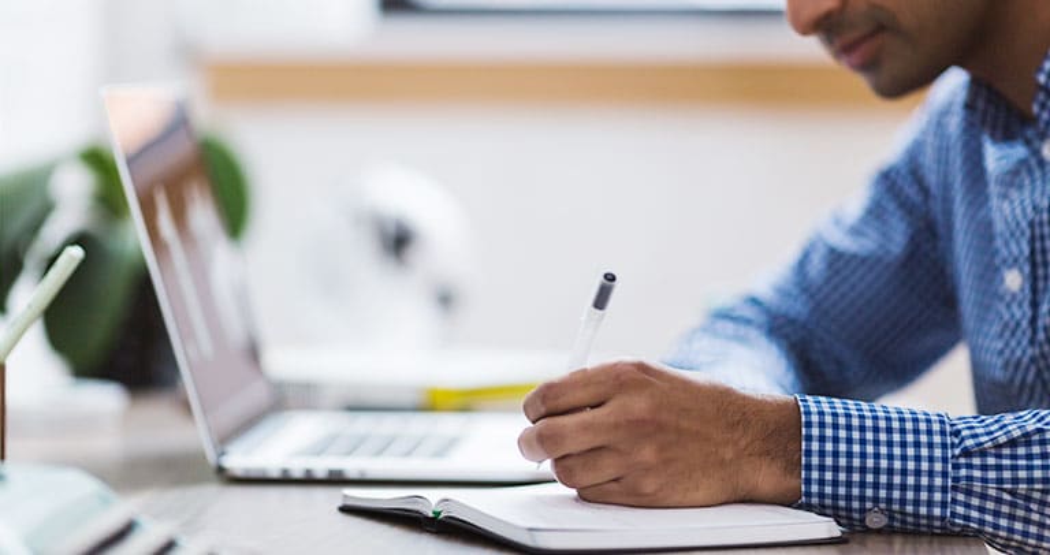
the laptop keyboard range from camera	5 feet.
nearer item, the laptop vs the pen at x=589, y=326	The pen.
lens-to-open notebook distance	4 feet.
